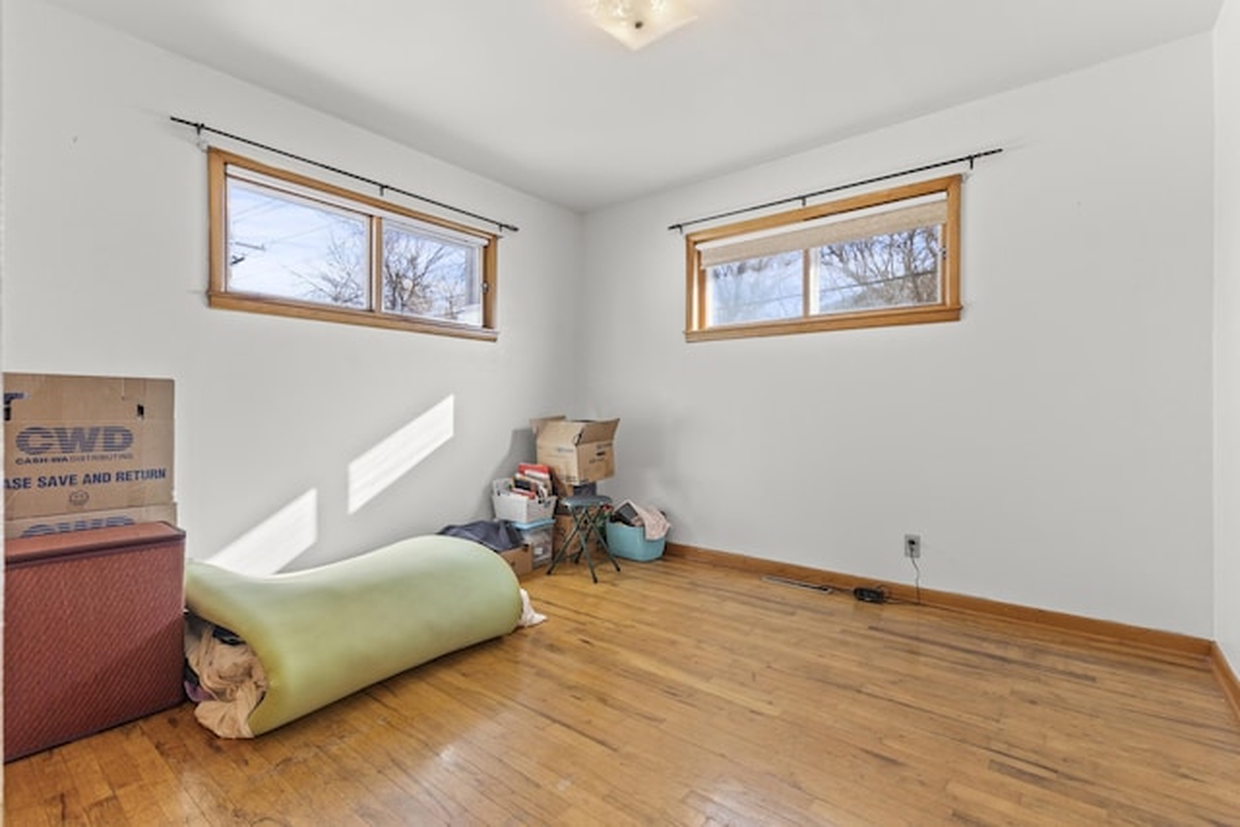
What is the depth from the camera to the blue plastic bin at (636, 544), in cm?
425.0
